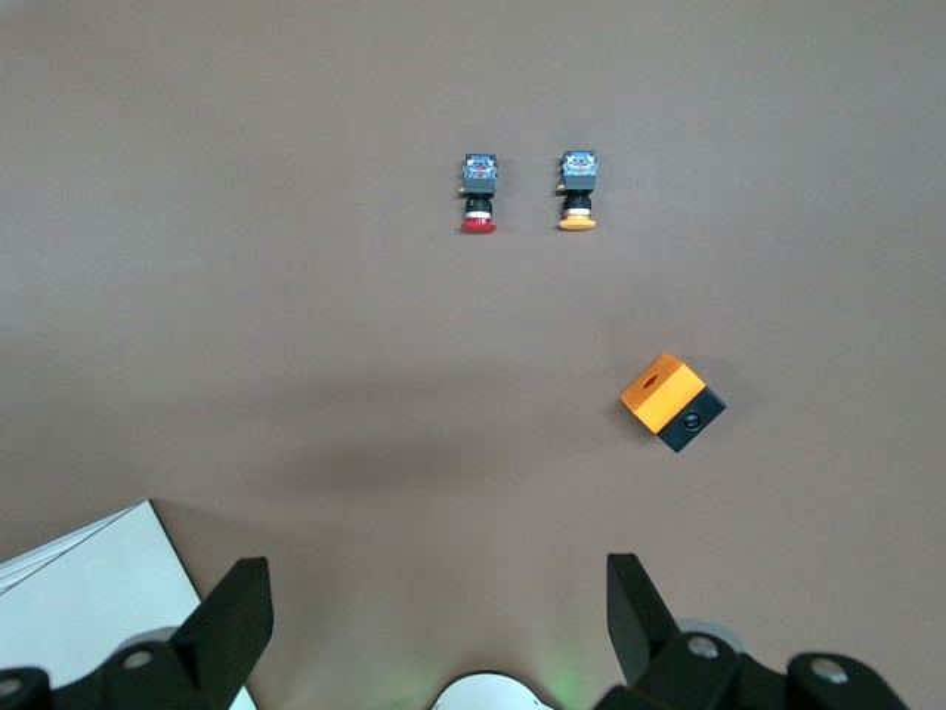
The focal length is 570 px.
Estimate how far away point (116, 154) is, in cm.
64.1
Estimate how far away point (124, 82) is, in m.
0.63
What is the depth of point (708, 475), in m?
0.67
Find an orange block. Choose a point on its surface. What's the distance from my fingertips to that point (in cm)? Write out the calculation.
Where the fingertips would meet: pixel (438, 565), depth ≈ 16.4 cm
Orange block: pixel (668, 385), depth ≈ 58.2 cm
Forward = object depth - fingertip depth = 58.2 - 16.4 = 41.8 cm
Right of the fingertips ≈ 20.7 cm
Down from the fingertips ≈ -3.1 cm
Straight-line distance = sqrt(forward^2 + right^2 + down^2) = sqrt(41.8^2 + 20.7^2 + (-3.1)^2) = 46.7 cm
